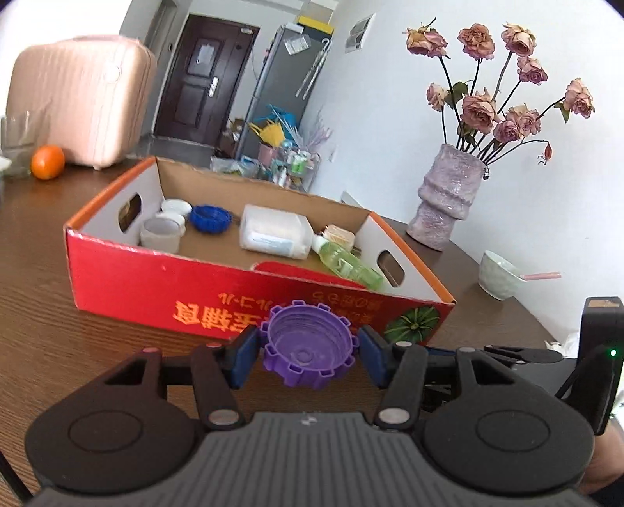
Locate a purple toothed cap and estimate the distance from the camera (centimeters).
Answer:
(309, 348), 14.3 centimeters

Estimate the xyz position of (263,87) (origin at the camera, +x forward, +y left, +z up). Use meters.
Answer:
(2.487, 0.457, 1.706)

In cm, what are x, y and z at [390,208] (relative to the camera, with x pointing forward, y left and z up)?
(118.0, -33.9, 21.9)

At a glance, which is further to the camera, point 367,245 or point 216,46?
point 216,46

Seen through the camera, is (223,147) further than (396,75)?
Yes

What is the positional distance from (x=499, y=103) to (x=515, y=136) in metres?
0.349

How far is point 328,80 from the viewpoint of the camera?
7.213 ft

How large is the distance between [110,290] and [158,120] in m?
4.721

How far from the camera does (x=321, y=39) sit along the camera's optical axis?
7.681ft

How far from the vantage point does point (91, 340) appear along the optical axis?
0.154 meters

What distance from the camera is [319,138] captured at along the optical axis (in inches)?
83.34

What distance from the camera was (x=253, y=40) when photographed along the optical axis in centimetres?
340.7

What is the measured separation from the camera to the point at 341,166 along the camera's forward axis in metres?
1.683

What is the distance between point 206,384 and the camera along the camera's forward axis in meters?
0.073

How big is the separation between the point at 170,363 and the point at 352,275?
261mm

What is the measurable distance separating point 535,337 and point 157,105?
15.945ft

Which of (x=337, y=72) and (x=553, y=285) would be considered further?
(x=337, y=72)

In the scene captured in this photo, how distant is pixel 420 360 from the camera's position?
8.8 centimetres
